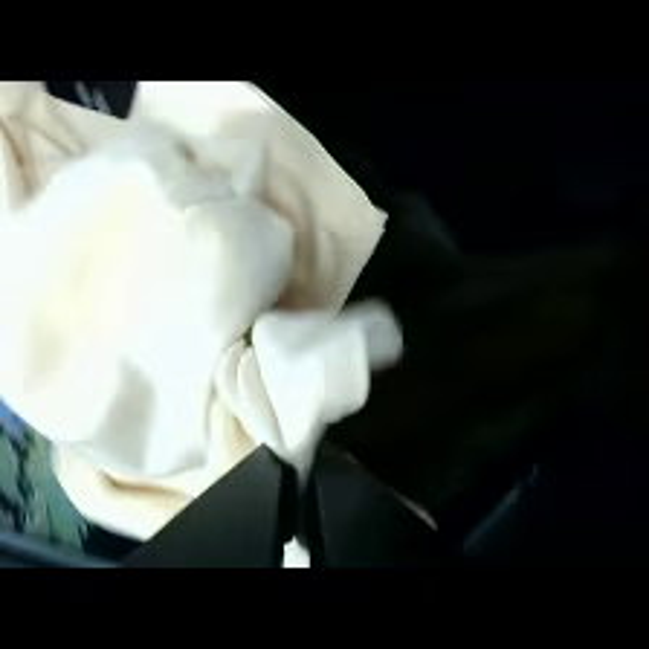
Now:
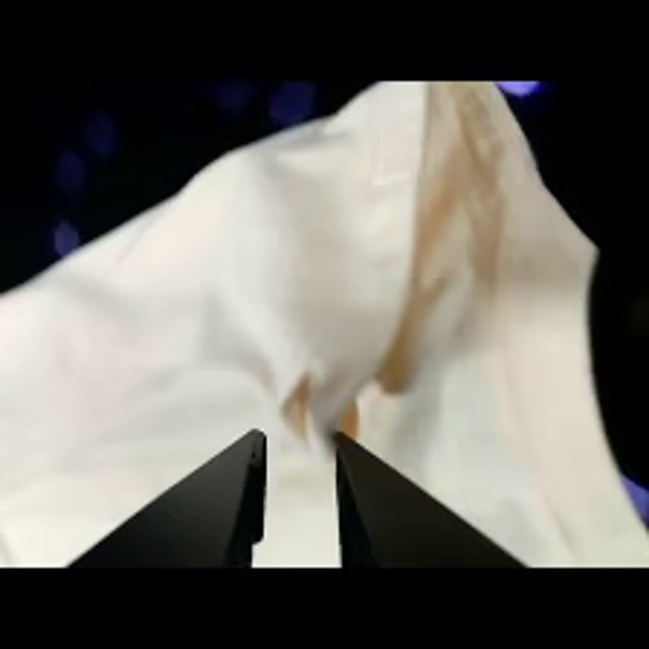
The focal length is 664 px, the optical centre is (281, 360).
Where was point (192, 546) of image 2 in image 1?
on the gripper
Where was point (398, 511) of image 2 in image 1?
on the gripper
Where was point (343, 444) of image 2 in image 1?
on the gripper
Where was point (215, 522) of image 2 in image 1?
on the gripper
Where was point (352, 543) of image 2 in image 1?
on the gripper
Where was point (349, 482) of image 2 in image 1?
on the gripper
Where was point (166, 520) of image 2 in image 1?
on the gripper
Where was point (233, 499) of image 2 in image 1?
on the gripper
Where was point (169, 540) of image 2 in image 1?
on the gripper
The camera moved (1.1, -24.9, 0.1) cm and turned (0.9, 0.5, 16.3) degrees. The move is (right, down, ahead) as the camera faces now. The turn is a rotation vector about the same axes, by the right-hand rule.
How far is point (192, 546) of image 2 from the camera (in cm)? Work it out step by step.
In image 1: it moves with the camera, so can't triangulate
Depth by eye ≈ 10.2 cm
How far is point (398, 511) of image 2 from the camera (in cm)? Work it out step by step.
In image 1: it moves with the camera, so can't triangulate
Depth by eye ≈ 11.9 cm
